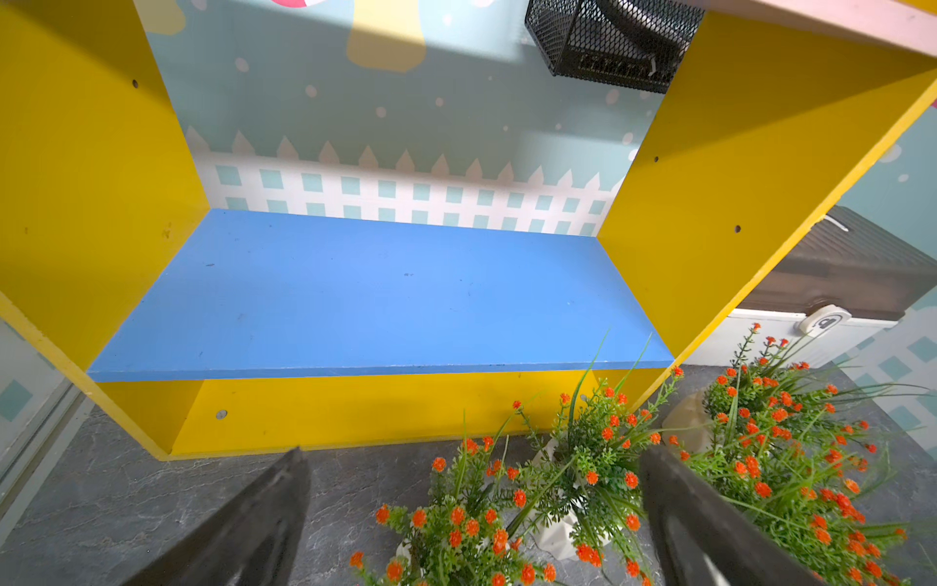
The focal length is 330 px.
How far across, left or right, is the blue board located at x=284, y=296 from the jaws? Answer in a sentence.

It's 17.3 cm left.

Along the direction of approach, how far does the orange-blossom plant located at x=613, y=432 lie ahead of the tips? Tell me briefly.

Roughly 11.3 cm.

Approach-axis distance from fingertips to the blue board located at x=284, y=296, please. Tell me briefly.

The blue board located at x=284, y=296: 20.2 cm.

Is the orange-blossom plant located at x=613, y=432 on the gripper's right or left side? Tell me briefly.

Going by the photo, right.

